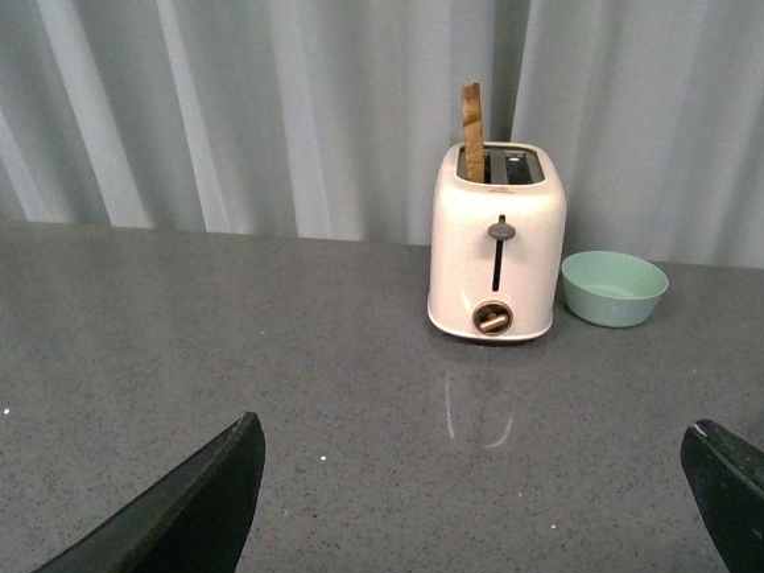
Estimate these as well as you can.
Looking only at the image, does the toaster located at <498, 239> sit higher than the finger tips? Yep.
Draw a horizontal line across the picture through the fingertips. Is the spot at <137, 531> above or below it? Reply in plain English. In the picture, the spot at <137, 531> is below the fingertips.
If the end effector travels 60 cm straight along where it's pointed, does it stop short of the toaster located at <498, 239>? Nope.
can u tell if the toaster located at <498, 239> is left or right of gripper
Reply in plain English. Right!
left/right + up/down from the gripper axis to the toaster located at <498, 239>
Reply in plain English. Go 6.0 cm right and 10.1 cm down.
